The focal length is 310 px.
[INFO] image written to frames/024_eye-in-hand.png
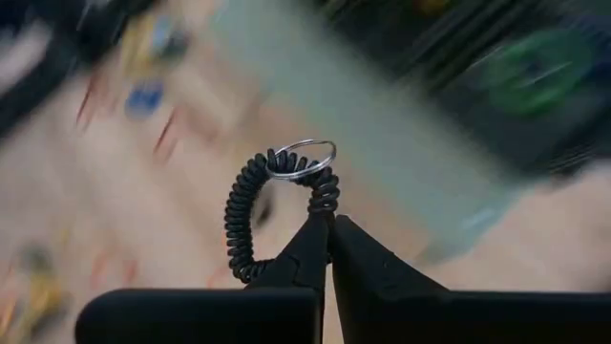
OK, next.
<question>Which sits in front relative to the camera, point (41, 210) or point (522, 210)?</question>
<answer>point (522, 210)</answer>
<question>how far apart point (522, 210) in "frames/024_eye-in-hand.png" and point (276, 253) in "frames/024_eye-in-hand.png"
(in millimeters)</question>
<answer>287</answer>
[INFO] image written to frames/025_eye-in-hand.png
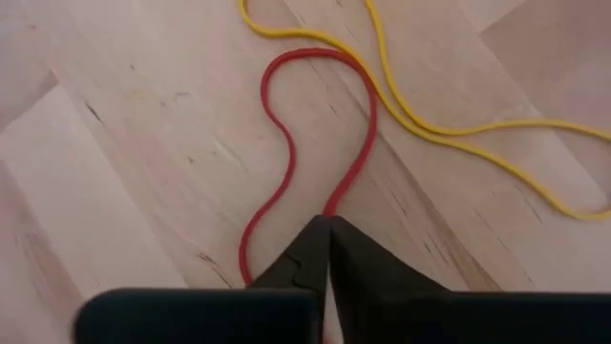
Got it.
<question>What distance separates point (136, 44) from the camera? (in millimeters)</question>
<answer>119</answer>
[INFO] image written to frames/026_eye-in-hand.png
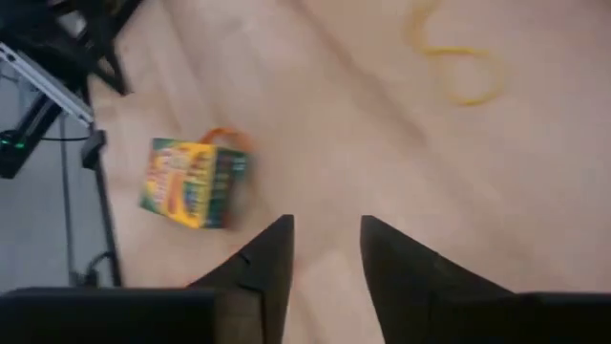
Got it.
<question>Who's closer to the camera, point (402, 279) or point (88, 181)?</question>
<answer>point (402, 279)</answer>
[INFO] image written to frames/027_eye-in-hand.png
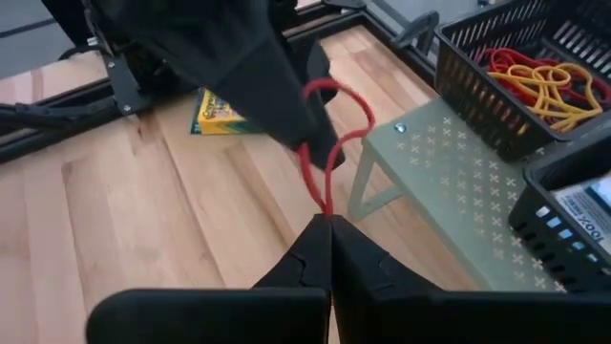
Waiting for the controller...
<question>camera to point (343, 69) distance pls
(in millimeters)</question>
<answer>499</answer>
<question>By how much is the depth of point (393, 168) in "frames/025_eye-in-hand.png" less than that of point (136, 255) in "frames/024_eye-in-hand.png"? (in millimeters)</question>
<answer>316</answer>
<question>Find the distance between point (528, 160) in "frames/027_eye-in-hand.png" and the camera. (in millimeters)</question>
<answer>218</answer>
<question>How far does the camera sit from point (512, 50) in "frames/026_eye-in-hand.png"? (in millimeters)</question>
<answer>188</answer>
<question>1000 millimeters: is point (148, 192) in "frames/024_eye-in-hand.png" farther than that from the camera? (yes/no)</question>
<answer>no</answer>
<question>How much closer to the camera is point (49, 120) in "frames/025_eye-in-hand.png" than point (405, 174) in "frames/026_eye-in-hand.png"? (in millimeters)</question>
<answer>82</answer>
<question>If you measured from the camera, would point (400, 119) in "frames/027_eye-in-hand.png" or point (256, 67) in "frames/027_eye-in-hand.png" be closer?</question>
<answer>point (256, 67) in "frames/027_eye-in-hand.png"</answer>
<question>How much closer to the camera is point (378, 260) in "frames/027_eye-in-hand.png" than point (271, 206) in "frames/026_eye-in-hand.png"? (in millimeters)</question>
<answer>188</answer>
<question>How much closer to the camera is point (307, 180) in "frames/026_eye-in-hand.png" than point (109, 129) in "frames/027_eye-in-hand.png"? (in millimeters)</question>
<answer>202</answer>
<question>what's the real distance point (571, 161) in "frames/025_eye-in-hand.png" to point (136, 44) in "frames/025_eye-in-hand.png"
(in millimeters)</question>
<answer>161</answer>
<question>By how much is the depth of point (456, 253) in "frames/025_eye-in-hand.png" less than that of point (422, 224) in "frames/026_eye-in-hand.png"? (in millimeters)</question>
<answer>90</answer>
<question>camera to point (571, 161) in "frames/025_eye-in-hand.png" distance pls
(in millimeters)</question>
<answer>99</answer>
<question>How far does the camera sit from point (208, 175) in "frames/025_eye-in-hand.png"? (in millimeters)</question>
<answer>115</answer>
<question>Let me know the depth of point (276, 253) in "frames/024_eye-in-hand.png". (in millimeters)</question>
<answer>384</answer>
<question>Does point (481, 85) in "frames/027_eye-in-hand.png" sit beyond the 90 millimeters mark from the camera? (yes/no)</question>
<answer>yes</answer>
